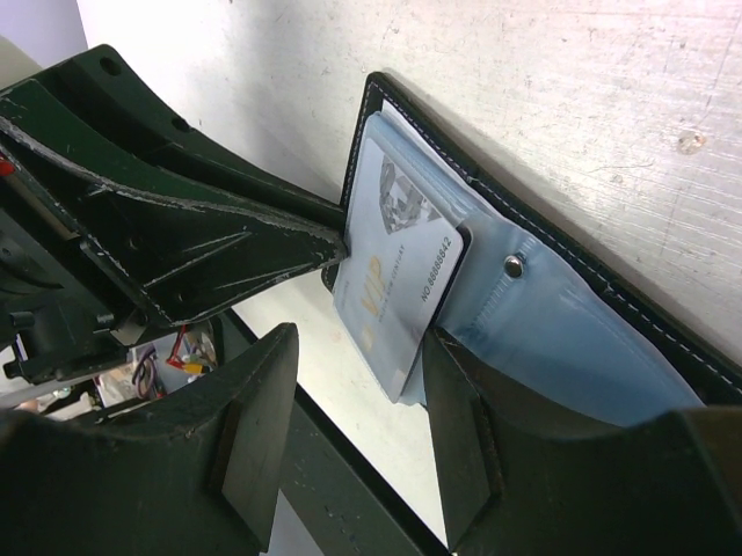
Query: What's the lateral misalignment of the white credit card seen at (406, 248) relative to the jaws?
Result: right 1.5 cm
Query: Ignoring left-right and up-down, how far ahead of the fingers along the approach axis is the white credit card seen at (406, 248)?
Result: 1.7 cm
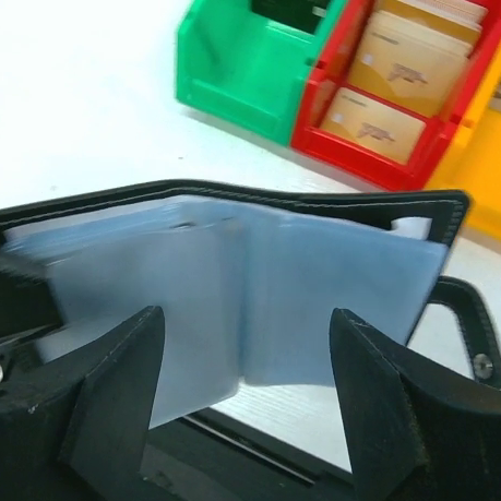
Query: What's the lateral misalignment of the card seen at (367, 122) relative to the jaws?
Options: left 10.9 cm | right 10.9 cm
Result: right 10.9 cm
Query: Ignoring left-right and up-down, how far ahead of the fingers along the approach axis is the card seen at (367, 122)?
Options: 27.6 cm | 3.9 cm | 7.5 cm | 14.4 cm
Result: 27.6 cm
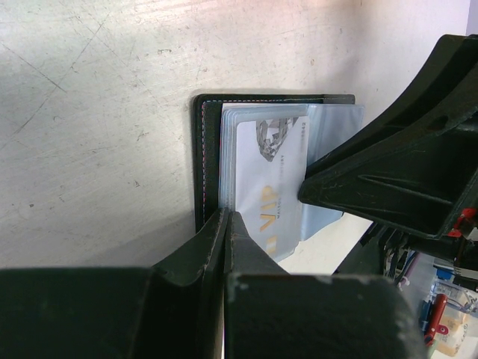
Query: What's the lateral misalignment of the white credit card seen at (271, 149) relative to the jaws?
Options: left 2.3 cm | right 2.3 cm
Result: right 2.3 cm
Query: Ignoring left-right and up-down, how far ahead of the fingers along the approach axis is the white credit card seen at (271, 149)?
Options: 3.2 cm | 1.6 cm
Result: 3.2 cm
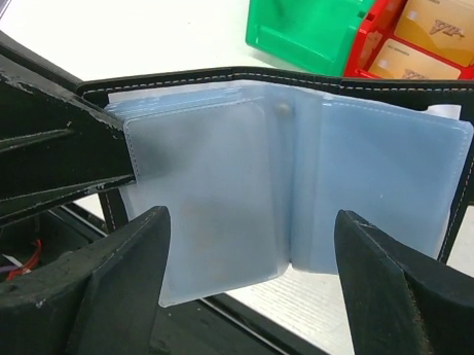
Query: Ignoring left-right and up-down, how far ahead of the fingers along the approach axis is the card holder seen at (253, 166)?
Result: 2.0 cm
